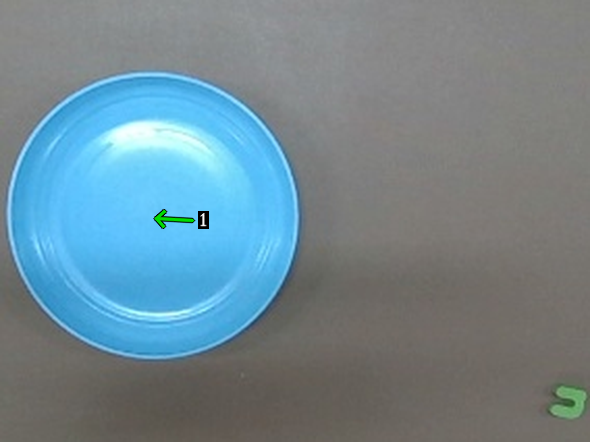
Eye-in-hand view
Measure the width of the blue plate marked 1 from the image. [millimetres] Approximately 201 mm.
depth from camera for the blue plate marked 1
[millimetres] Approximately 569 mm.
